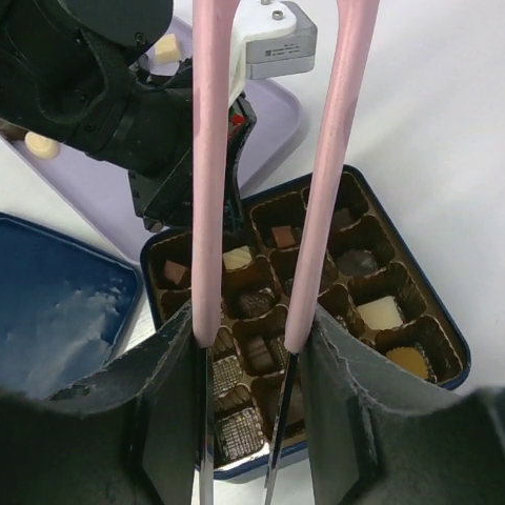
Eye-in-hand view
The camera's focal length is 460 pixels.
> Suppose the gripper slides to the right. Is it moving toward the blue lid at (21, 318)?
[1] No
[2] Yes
[1]
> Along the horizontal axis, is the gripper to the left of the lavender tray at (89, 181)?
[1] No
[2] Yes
[1]
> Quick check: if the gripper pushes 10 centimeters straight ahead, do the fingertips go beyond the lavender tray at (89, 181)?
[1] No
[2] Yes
[1]
